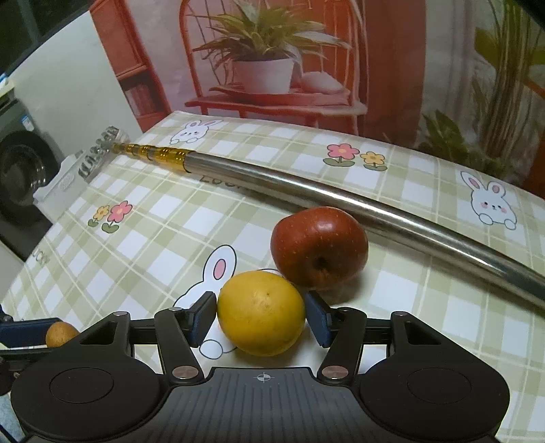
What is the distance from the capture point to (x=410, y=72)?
0.332 meters

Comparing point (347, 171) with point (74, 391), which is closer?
point (74, 391)

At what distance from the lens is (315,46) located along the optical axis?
1.241 ft

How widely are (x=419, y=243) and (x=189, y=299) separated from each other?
0.673 ft

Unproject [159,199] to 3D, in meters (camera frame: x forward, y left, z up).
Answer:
(0.309, 0.130, 0.049)

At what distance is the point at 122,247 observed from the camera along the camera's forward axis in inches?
10.75

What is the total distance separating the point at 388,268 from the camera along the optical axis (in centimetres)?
19.4

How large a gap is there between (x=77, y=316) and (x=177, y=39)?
616 mm

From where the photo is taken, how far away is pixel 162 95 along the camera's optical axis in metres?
0.627

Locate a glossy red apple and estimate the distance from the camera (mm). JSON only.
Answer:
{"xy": [318, 245], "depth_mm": 163}

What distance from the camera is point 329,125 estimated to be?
1.691 feet

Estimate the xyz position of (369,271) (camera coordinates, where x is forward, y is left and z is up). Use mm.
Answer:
(197, -90, -28)

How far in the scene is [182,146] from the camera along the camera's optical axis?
388 millimetres

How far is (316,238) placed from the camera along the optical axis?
0.535ft

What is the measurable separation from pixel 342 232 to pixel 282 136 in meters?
0.238

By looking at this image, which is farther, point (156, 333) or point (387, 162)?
point (387, 162)

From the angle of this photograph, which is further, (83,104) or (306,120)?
(83,104)

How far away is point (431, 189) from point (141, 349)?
1.083 feet
